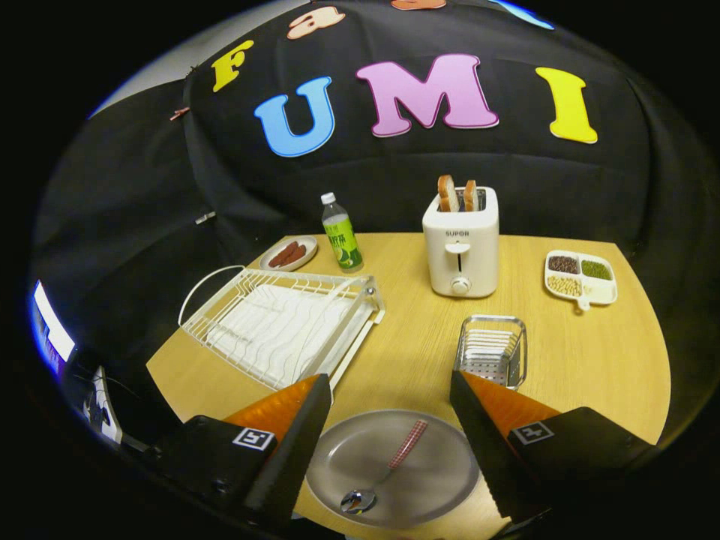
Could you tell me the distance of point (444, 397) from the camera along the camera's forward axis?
0.857 feet

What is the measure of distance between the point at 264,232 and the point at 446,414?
104.5 cm

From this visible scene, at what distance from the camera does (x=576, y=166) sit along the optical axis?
1.355 ft

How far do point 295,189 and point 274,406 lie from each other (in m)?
0.851

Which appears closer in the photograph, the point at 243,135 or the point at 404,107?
the point at 404,107

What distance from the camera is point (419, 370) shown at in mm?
312

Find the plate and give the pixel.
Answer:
(430, 479)

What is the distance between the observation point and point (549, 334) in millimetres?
273

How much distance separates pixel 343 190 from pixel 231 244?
0.661 metres

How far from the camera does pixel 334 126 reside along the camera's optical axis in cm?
61.5

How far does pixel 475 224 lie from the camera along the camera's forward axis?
0.323 meters

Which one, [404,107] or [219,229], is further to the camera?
[219,229]

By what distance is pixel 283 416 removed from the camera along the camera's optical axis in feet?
0.288

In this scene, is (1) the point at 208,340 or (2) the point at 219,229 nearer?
(1) the point at 208,340

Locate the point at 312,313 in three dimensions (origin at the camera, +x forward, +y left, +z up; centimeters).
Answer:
(49.3, 10.0, -10.0)

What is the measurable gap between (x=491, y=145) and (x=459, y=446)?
0.722m

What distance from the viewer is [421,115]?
0.514 meters

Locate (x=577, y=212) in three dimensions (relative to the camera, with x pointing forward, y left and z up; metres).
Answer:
(0.490, -0.629, 0.209)
